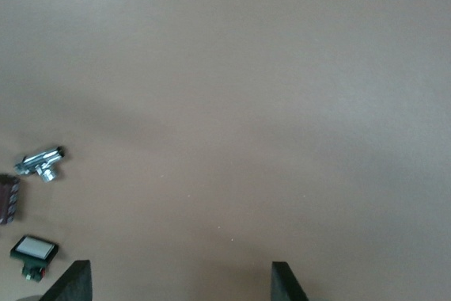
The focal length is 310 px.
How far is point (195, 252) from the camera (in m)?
0.422
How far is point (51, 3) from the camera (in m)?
0.332
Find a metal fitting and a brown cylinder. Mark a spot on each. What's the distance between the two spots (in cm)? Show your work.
Metal fitting: at (40, 162), depth ≈ 36.9 cm
Brown cylinder: at (5, 184), depth ≈ 37.5 cm
Gap in the image plane ≈ 5.5 cm
Depth gap = 37.5 − 36.9 = 0.6 cm
Straight-line distance = √(gap in the image plane² + depth gap²) = √(5.5² + 0.6²) = 5.5 cm
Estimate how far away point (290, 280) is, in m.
0.131
